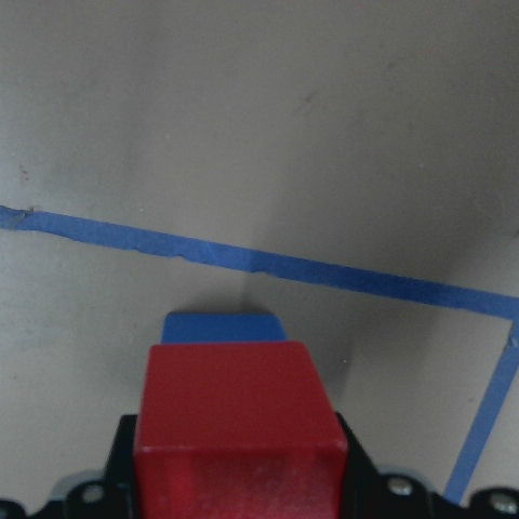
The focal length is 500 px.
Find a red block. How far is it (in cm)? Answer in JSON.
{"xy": [239, 437], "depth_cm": 11.9}
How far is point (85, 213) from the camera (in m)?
0.203
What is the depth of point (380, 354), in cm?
22.0
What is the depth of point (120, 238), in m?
0.206
